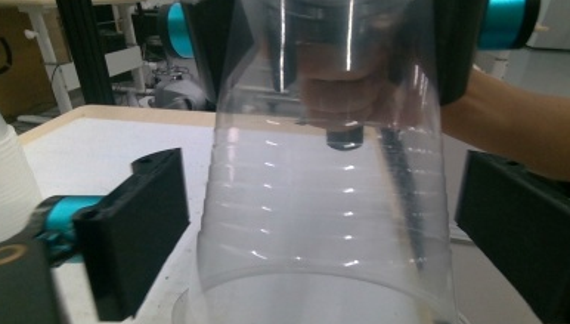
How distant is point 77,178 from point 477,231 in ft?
1.42

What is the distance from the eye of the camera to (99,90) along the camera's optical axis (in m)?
1.26

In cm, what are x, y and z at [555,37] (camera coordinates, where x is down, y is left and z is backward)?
(-146.2, -319.3, -366.8)

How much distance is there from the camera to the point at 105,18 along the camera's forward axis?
8.897 feet

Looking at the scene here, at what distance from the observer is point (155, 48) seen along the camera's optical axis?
3.10 meters

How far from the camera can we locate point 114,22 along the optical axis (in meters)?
2.79

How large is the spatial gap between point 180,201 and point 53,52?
7.559 feet

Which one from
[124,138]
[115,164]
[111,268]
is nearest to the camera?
[111,268]

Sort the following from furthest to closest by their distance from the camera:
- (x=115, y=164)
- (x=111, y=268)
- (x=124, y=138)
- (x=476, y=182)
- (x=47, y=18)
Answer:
(x=47, y=18) > (x=124, y=138) > (x=115, y=164) > (x=476, y=182) > (x=111, y=268)

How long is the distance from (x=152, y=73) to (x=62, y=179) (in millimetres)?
2859

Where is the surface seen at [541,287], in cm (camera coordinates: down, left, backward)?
(2.7, -5.6, -6.8)

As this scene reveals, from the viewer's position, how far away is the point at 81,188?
376 millimetres

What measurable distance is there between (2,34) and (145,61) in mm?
1073

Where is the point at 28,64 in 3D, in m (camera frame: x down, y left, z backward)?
(-0.650, 1.706, -2.159)

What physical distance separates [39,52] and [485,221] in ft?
9.28

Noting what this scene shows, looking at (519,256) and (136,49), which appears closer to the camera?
(519,256)

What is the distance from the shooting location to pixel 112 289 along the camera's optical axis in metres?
0.07

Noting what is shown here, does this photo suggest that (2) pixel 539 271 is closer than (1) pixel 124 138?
Yes

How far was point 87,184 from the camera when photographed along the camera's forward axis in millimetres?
385

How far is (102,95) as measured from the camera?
127.7cm

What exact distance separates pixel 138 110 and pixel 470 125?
58.6 centimetres

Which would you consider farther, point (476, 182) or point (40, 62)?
point (40, 62)

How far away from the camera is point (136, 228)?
73mm
